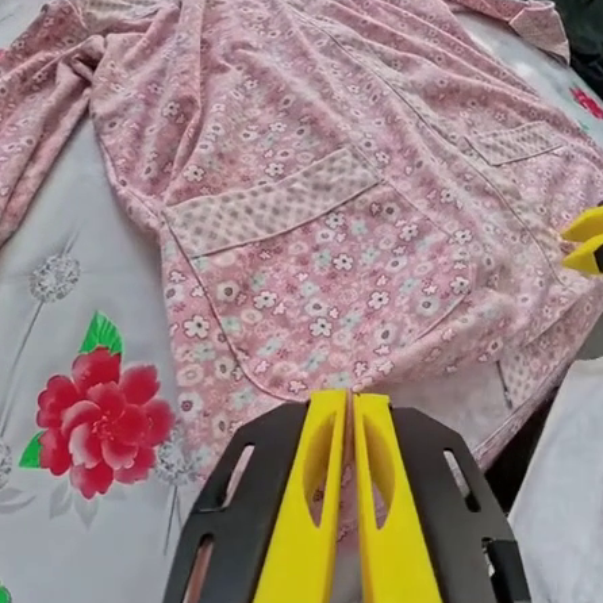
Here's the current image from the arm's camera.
(1) For the log: distance between point x=579, y=161 and point x=141, y=582? I need it in centimeters. Answer in JSON.
Solution: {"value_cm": 52}
(2) Which is the more distant of point x=480, y=249 and point x=206, y=280? Answer in JSON.
Solution: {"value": "point x=480, y=249"}
(3) Pick the nearer of point x=464, y=540 and point x=579, y=161. Answer in JSON.
Solution: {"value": "point x=464, y=540"}
(4) the camera and point x=549, y=345 more than 13 centimetres apart? Answer in JSON.
Solution: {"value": true}
(5) Checking: how far is point x=141, y=582 from my camera right now? I need it in centimeters. Answer in JSON.
Solution: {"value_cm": 14}
(6) At what distance from the camera does point x=179, y=579 appear? I need it in centimeters. Answer in JSON.
Solution: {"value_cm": 6}
